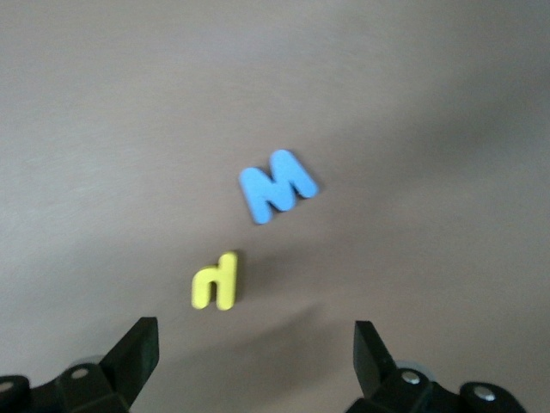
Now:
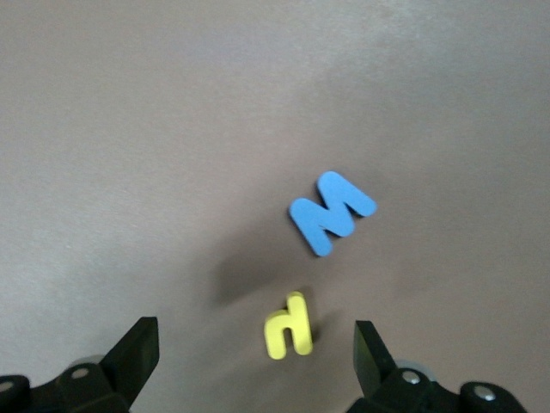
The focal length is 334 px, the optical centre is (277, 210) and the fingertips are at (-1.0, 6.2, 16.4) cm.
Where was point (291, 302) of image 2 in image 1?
[224, 259]
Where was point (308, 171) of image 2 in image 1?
[263, 147]
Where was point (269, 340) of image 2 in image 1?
[195, 290]
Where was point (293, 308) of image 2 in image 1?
[224, 265]
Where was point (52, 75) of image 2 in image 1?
out of view
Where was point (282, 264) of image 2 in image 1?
[223, 225]
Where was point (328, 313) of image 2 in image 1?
[256, 276]
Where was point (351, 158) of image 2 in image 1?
[304, 144]
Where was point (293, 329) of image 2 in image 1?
[219, 284]
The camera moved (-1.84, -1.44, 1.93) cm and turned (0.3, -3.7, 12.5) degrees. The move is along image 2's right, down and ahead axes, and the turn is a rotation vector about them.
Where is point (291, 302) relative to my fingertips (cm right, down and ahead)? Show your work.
Same point in image 1: (224, 259)
Lens distortion: small
With the camera's turn undone = (224, 259) rotated by (-0.3, 3.7, -12.5) degrees = (258, 268)
Shift in y = 268 - 302 = -34 px
Pixels from centre = 268 - 210 = 58 px
Depth = (focal length * move down - pixels from centre * move ahead) / shift = (334 * (-1.44) - 58 * 1.93) / (-34) = (-480.96 - 111.94) / (-34) = -592.9 / (-34) = 17.4 cm
Right of the camera = (x - centre x) * depth / focal length = (291 - 277) * 17.4 / 334 = 0.7 cm
Down from the camera = (y - centre y) * depth / focal length = (302 - 210) * 17.4 / 334 = 4.8 cm
From the fingertips = (right, down, depth) - fingertips = (0.7, 4.8, 17.4) - (-1.0, 6.2, 16.4) = (1.7, -1.4, 1.0) cm
Between the fingers? maybe
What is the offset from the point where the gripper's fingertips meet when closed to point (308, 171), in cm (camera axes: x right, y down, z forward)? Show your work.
Same point in image 1: (263, 147)
Lens distortion: small
With the camera's turn undone = (263, 147) rotated by (-0.3, 3.7, -12.5) degrees = (271, 151)
Shift in x = 271 - 308 = -37 px
Pixels from centre = 271 - 277 = -6 px
Depth = (focal length * move right - pixels from centre * move ahead) / shift = (334 * (-1.84) - (-6) * 1.93) / (-37) = (-614.56 - (-11.58)) / (-37) = -602.98 / (-37) = 16.3 cm
Right of the camera = (x - centre x) * depth / focal length = (308 - 277) * 16.3 / 334 = 1.5 cm
Down from the camera = (y - centre y) * depth / focal length = (171 - 210) * 16.3 / 334 = -1.9 cm
From the fingertips = (right, down, depth) - fingertips = (1.5, -1.9, 16.3) - (-1.0, 6.2, 16.4) = (2.5, -8.1, -0.1) cm
Between the fingers? no
